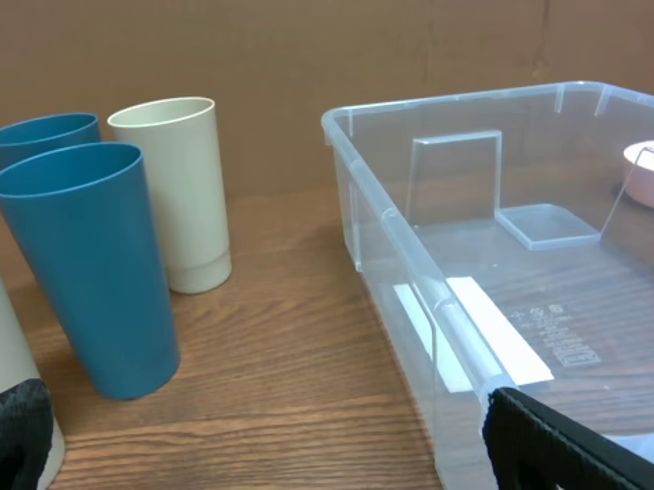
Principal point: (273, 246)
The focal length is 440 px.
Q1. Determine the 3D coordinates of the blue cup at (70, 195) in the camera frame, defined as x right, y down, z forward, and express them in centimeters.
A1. (-10.6, -2.7, 23.1)

